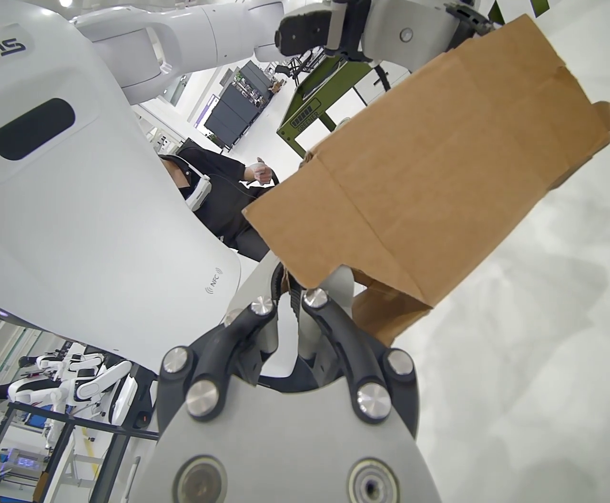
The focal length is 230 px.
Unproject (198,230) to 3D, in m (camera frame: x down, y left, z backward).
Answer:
(-0.020, 0.133, -0.322)

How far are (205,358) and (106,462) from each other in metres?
2.249

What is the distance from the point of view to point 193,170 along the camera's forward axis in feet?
3.132

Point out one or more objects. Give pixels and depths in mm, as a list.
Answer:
- carton (429, 157): 100 mm

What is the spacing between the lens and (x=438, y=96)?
0.100 meters

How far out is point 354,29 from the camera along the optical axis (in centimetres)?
14.6

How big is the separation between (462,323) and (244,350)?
0.986ft

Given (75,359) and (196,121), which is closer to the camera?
(75,359)

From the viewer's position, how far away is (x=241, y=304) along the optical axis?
0.096 meters

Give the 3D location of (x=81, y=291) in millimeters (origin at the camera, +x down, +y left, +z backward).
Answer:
(45, 200, -211)

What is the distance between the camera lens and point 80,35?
204 millimetres

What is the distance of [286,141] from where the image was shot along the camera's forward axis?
2.311ft

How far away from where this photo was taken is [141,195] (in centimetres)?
24.9

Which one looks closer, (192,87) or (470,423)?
(470,423)

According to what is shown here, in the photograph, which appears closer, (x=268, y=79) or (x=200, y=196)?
(x=200, y=196)

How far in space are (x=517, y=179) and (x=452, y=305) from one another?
239 millimetres

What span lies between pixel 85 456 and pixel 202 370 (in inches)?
159.78

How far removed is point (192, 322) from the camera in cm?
28.6
